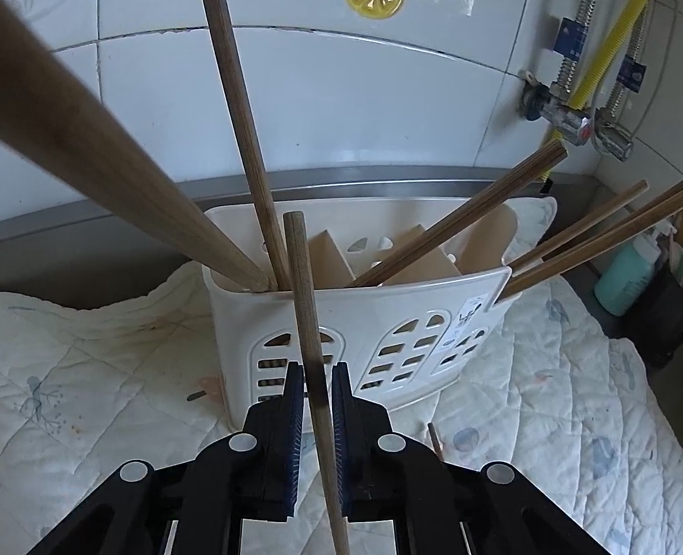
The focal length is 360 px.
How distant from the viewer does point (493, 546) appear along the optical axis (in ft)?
0.160

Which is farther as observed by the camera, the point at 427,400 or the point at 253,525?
the point at 427,400

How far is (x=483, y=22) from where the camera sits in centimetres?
22.6

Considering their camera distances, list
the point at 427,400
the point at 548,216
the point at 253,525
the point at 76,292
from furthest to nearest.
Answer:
the point at 548,216 > the point at 427,400 > the point at 76,292 > the point at 253,525

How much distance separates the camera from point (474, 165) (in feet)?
1.135

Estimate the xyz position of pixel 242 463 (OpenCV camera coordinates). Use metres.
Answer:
(-0.021, 0.041, 0.069)

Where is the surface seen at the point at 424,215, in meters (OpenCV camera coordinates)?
(0.052, -0.038, 0.215)

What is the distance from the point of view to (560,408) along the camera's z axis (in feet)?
0.907

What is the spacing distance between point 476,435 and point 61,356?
1.119 ft

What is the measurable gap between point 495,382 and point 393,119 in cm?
24.4

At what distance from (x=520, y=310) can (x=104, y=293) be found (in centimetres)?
40.7

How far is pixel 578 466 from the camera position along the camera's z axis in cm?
23.2

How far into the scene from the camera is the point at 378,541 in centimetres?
18.1

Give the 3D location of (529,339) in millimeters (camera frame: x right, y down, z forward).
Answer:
(200, 64, 336)

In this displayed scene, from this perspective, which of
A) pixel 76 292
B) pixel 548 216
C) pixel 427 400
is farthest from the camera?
pixel 548 216

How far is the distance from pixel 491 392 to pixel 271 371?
209 mm

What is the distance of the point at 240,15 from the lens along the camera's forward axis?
165mm

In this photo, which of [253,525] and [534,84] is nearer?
[253,525]

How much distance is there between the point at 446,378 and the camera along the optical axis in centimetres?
26.4

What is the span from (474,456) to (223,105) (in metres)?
0.309

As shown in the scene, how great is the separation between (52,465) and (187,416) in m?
0.114

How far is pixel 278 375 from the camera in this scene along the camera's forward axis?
0.174 meters

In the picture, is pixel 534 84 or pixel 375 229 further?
pixel 534 84
